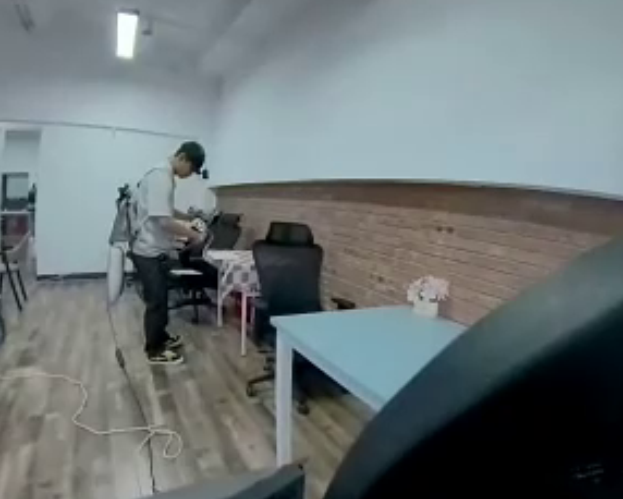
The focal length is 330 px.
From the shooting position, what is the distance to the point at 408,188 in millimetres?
1849

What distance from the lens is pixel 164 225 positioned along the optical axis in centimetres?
230.2

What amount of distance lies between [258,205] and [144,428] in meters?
2.56

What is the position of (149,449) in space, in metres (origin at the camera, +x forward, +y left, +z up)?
(1.513, 0.890, -0.961)

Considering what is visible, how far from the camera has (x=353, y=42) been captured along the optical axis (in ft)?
7.20

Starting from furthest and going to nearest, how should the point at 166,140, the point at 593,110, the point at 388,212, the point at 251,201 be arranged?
the point at 166,140
the point at 251,201
the point at 388,212
the point at 593,110

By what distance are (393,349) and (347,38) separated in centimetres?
220.5

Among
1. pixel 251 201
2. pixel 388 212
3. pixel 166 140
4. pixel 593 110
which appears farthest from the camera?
pixel 166 140

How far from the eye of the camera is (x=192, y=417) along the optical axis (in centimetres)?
182.5

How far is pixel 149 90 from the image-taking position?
4.66 metres

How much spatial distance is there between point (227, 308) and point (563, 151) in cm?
341.3

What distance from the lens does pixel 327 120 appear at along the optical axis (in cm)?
239.7

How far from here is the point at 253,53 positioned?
155.67 inches

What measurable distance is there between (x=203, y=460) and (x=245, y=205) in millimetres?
3088

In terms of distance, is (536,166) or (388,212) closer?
(536,166)

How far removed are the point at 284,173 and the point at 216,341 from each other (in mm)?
1578

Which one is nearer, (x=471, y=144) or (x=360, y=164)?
(x=471, y=144)

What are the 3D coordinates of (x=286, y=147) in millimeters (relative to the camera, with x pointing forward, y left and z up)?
(2935, 230, 875)

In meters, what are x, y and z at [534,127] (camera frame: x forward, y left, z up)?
(1.088, -0.824, 0.521)

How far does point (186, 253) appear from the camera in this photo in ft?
12.16

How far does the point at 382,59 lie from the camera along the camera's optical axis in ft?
6.31

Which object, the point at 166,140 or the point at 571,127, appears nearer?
the point at 571,127

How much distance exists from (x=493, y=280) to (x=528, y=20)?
117.5cm
